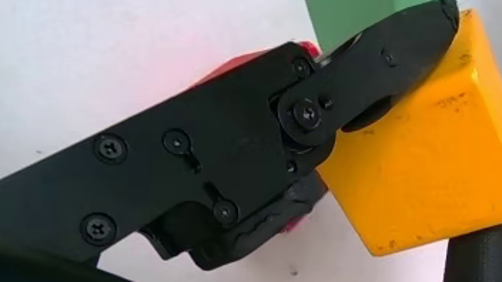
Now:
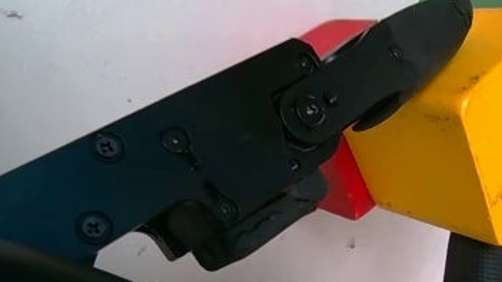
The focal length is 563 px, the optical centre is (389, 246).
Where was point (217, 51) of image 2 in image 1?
[126, 97]
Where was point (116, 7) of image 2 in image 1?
[17, 65]
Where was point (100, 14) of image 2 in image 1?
[2, 73]
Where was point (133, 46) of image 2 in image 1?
[40, 99]
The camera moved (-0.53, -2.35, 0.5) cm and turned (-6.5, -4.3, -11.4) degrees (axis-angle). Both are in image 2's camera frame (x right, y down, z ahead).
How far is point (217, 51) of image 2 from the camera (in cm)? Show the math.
Same point in image 1: (126, 97)
Lens distortion: small
With the camera's turn undone = (126, 97) rotated by (6.5, 4.3, 11.4) degrees = (207, -14)
Disparity in y = -14 − 51 = -65 px
Pixels from centre = -14 − 246 = -260 px
Depth = (focal length × move down − pixels from centre × move ahead) ÷ disparity = (563 × (-2.35) − (-260) × 0.5) ÷ (-65) = (-1323.05 − (-130)) ÷ (-65) = -1193.05 ÷ (-65) = 18.4 cm
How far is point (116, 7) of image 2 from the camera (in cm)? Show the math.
Same point in image 1: (17, 65)
Lens distortion: too large to triangulate
Depth ≈ 15.7 cm
